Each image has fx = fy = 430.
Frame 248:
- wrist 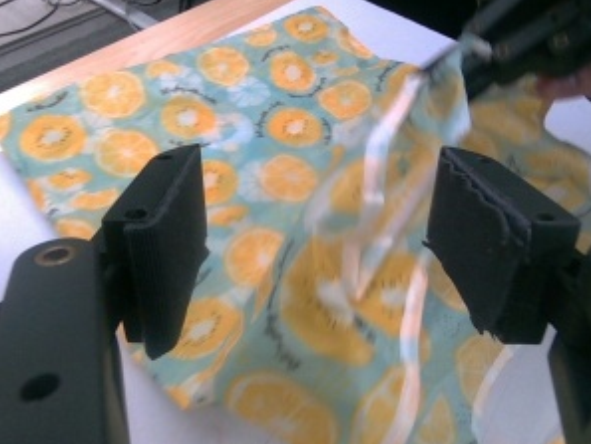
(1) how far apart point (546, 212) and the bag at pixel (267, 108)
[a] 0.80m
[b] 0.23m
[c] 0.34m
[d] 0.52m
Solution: c
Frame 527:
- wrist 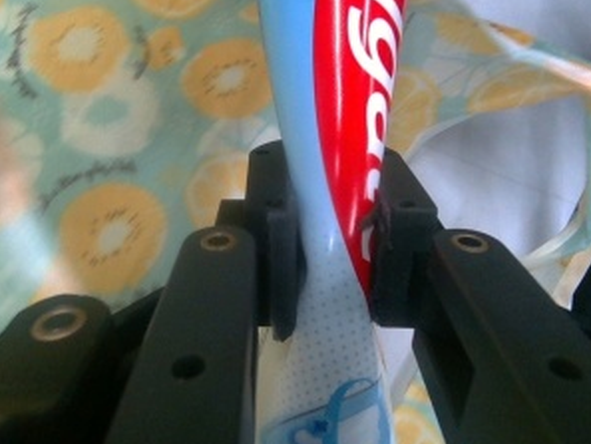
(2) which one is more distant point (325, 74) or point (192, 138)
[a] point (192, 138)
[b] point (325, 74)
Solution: a
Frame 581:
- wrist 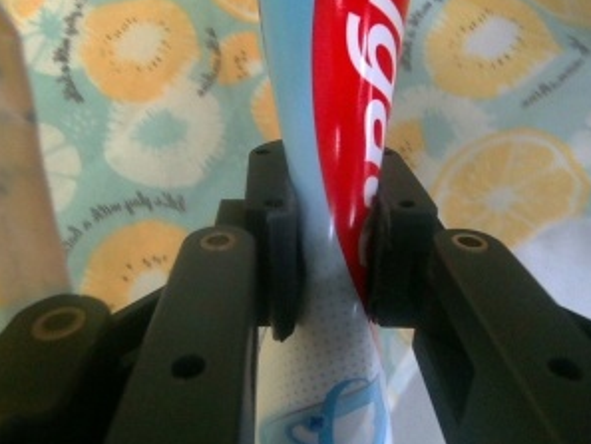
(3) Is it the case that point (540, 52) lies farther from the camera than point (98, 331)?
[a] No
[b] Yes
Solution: b
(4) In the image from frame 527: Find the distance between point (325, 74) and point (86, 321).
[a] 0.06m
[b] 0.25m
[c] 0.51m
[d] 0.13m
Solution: a
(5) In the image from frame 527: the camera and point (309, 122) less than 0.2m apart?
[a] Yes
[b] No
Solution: a
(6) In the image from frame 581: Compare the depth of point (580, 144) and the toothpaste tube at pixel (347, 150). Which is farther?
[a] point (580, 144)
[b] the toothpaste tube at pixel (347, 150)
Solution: a
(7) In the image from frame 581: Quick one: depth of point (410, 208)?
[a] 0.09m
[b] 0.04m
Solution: a
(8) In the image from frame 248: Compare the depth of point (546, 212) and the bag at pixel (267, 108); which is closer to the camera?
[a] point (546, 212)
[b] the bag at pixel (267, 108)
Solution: a
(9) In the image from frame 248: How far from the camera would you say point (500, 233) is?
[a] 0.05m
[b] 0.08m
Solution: b
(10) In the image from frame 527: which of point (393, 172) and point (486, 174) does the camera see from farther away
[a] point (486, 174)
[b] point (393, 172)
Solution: a
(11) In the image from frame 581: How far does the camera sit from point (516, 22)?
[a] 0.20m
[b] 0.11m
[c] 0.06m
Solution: a
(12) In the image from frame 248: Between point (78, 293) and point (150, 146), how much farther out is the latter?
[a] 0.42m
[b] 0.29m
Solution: b
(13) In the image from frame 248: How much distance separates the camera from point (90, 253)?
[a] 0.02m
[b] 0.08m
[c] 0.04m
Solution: b
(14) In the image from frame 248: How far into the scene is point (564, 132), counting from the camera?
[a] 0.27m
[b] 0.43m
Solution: b
